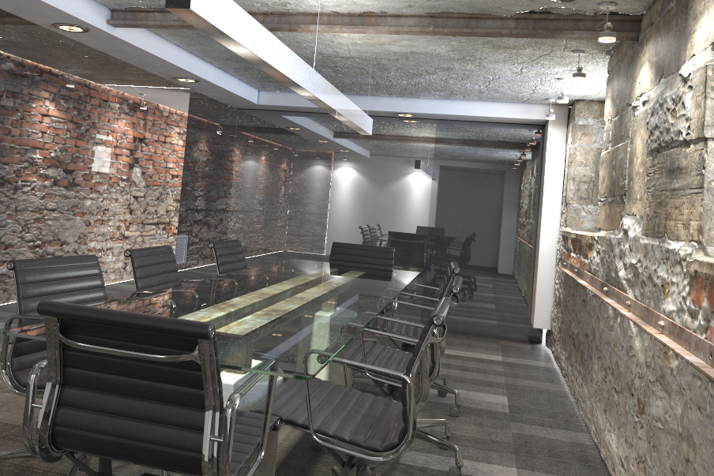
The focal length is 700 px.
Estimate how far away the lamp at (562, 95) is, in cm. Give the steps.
Endpoints: (561, 76), (562, 103)
Actual size ~ 19.3 cm
Apparent size = sqrt((562 - 561)**2 + (103 - 76)**2) = 27 px
Depth = focal length * actual size / apparent size = 700 * 19.3 / 27 = 500.4 cm
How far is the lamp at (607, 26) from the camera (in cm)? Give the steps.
Endpoints: (606, 1), (605, 43)
Actual size ~ 19.4 cm
Apparent size = sqrt((606 - 605)**2 + (43 - 1)**2) = 42 px
Depth = focal length * actual size / apparent size = 700 * 19.4 / 42 = 323.3 cm
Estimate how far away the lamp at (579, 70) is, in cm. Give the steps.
Endpoints: (579, 50), (579, 81)
Actual size ~ 18.7 cm
Apparent size = 81 - 50 = 31 px
Depth = focal length * actual size / apparent size = 700 * 18.7 / 31 = 422.3 cm
